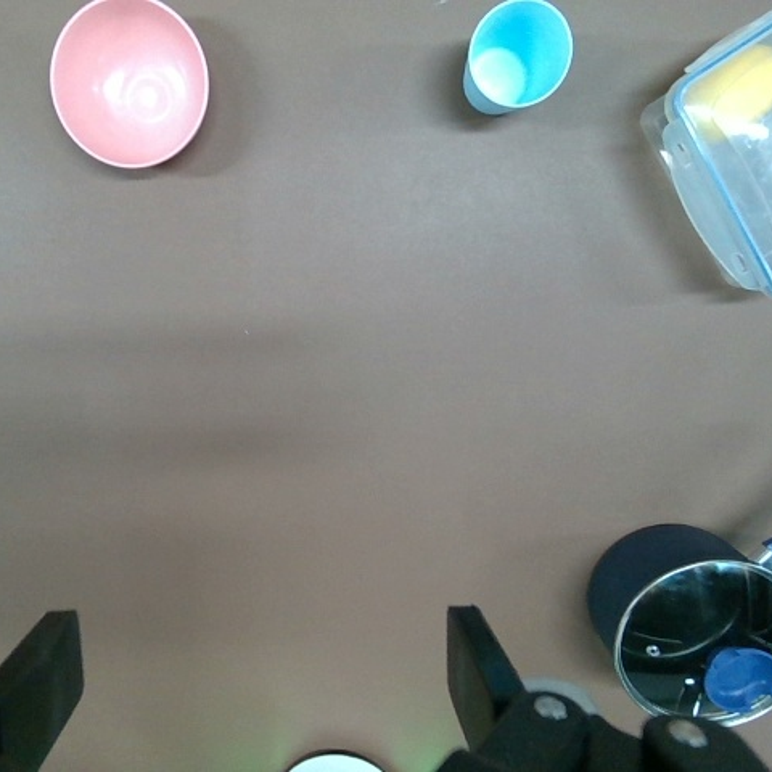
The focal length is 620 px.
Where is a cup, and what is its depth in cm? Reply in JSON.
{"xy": [520, 49], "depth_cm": 52.0}
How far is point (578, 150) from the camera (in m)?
0.550
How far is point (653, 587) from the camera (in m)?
0.558
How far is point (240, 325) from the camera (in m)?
0.605
